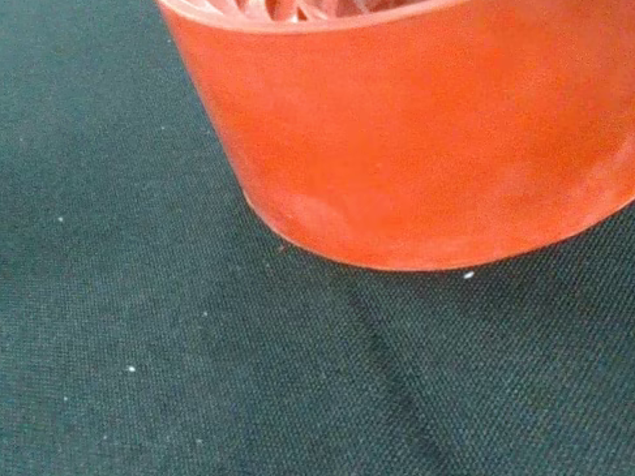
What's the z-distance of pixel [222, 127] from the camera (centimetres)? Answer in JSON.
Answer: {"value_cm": 14.4}
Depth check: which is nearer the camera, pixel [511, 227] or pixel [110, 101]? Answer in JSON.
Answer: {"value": "pixel [511, 227]"}
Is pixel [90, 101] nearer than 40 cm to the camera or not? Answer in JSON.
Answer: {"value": true}
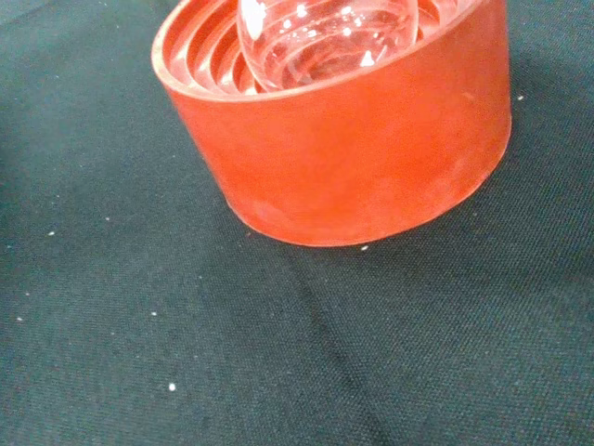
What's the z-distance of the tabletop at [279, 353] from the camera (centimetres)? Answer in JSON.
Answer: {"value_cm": 13.6}
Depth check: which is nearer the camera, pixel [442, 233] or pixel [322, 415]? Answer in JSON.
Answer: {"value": "pixel [322, 415]"}
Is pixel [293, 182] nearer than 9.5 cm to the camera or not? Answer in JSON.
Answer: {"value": false}
